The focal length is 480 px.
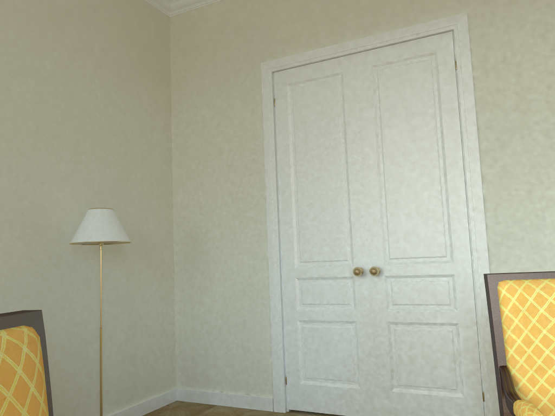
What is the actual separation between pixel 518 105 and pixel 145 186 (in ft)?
9.45

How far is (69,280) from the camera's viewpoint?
3.28m

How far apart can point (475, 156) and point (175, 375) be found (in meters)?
3.01

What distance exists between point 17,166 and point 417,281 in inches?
108

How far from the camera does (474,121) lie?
3.24m

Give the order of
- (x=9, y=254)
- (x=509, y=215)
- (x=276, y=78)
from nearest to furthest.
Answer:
(x=9, y=254) < (x=509, y=215) < (x=276, y=78)

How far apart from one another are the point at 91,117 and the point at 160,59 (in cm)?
109

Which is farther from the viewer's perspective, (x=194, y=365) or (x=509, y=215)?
(x=194, y=365)

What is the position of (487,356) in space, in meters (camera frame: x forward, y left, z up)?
(3.10, -1.35, -0.96)

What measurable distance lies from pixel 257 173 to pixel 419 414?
85.3 inches

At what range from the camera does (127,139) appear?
3.89 meters

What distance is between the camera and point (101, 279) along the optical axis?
10.3 feet

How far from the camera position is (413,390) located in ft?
10.9

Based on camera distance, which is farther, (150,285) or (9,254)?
(150,285)

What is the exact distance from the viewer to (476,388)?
3.14m

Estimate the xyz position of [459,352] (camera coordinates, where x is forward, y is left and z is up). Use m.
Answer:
(3.20, -1.21, -0.97)

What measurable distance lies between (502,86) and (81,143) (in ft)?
9.67

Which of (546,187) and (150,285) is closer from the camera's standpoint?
(546,187)

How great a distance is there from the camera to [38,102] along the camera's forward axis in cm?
318

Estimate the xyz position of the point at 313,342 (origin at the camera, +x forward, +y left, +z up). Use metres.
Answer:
(3.67, -0.27, -1.02)

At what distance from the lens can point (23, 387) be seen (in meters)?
0.86

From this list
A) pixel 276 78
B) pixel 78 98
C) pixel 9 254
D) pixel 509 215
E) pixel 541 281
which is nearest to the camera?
pixel 541 281

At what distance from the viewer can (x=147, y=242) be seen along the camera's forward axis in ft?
13.2
